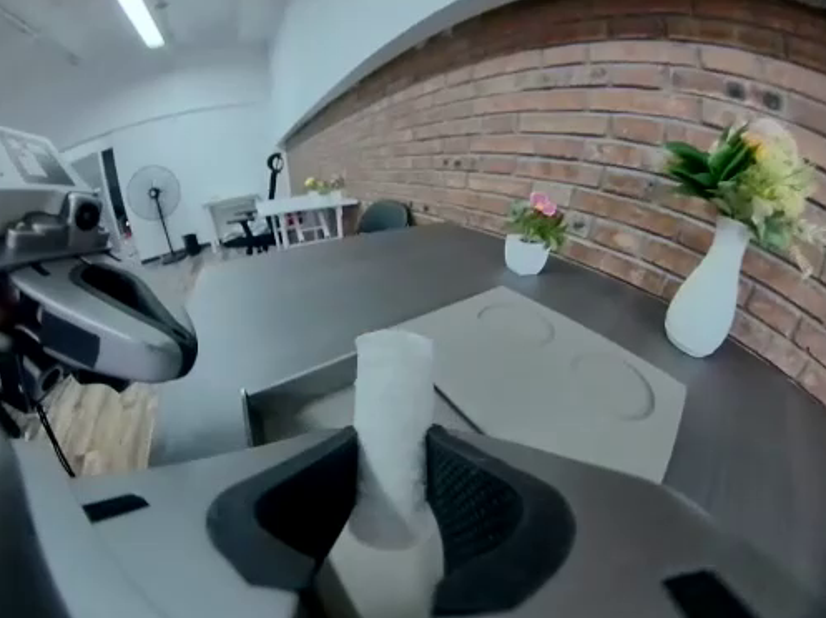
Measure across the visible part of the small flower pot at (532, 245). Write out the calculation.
Physical size: about 8.4 cm
Edges: (504, 249), (544, 263)
Size in pixels = sqrt((544 - 504)^2 + (263 - 249)^2) = 42 px
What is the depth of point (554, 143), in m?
0.50
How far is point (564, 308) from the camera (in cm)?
37.2
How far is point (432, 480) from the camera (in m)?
0.09
